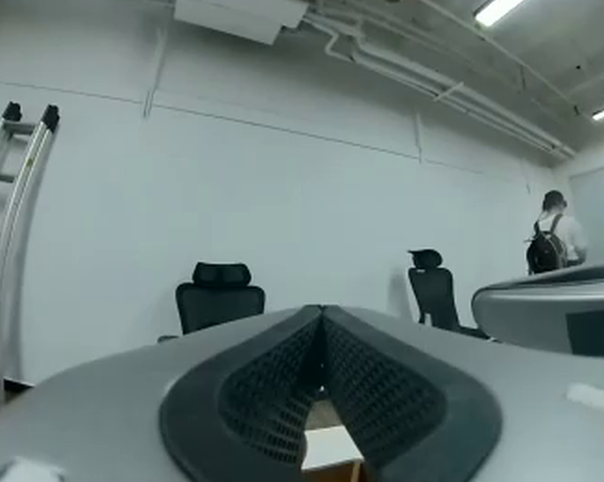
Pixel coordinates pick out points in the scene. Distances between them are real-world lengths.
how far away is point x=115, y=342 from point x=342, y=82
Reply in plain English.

The actual distance between point x=342, y=82 and point x=115, y=342 is close to 0.981 m.

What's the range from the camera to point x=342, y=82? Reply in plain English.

From where the picture was taken, point x=342, y=82 is about 0.836 m away.

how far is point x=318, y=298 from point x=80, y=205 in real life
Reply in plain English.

The vector from point x=80, y=205 to point x=318, y=298 has a length of 0.612 m.

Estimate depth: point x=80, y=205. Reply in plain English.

Point x=80, y=205 is at a depth of 0.527 m.

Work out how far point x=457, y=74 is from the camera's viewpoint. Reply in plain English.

In camera coordinates, point x=457, y=74 has a depth of 0.860 m.

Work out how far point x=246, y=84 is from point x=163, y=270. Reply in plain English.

The vector from point x=246, y=84 to point x=163, y=270 has a length of 0.544 m.

